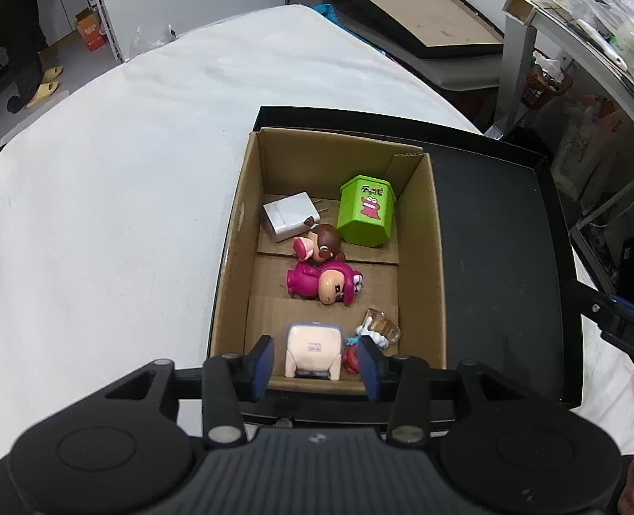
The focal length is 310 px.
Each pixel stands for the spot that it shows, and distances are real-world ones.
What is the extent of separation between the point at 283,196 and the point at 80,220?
0.892ft

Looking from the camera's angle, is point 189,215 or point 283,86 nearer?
point 189,215

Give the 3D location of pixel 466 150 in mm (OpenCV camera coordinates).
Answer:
(206, -150, 381)

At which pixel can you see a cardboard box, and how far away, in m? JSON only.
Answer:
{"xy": [235, 239], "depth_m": 0.217}

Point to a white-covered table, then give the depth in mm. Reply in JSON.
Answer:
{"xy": [109, 197], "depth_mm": 334}

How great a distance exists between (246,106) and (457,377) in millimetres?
432

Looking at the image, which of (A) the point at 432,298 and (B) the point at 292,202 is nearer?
(A) the point at 432,298

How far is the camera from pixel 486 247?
33.0 cm

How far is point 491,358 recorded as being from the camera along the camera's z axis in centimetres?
28.2

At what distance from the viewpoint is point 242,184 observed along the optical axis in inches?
8.94

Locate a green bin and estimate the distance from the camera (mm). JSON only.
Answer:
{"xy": [366, 210], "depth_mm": 271}

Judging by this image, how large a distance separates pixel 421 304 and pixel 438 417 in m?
0.113

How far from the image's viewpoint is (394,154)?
0.258m

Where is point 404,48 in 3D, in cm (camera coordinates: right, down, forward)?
(18.1, -43.8, 52.9)

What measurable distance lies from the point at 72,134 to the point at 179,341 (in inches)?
16.79

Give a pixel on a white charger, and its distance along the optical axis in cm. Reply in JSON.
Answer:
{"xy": [288, 215], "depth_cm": 29.2}

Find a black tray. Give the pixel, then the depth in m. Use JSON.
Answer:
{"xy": [500, 249], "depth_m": 0.330}

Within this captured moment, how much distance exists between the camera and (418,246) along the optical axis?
0.254 m

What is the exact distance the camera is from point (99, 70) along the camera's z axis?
3.927ft

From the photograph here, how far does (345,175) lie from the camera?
291mm

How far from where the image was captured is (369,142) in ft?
0.816

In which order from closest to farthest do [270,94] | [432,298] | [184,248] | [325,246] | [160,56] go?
1. [432,298]
2. [325,246]
3. [184,248]
4. [270,94]
5. [160,56]
